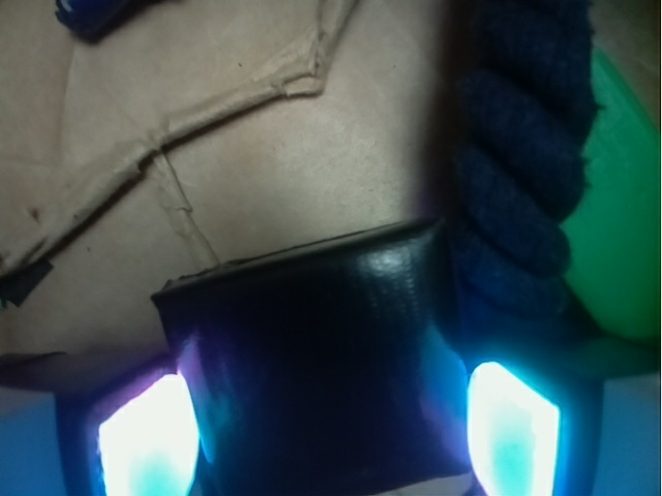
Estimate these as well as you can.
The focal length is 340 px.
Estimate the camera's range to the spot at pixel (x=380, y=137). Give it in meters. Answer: 0.062
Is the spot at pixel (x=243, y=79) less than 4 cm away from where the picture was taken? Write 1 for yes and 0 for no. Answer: 0
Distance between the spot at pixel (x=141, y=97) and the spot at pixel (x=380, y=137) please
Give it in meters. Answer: 0.045
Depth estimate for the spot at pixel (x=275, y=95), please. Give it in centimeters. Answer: 6.1
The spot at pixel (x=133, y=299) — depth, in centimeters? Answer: 6.4
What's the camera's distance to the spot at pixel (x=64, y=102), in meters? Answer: 0.062
